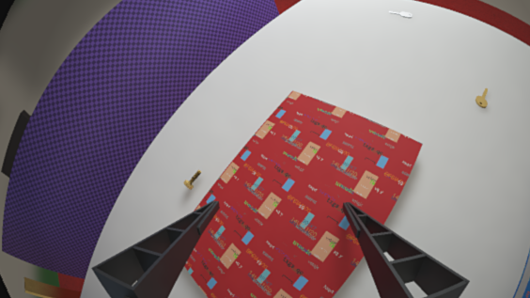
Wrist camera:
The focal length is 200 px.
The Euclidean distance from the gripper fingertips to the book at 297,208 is 0.02 metres.
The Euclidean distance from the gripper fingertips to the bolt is 0.14 metres.
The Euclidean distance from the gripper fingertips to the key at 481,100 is 0.28 metres.
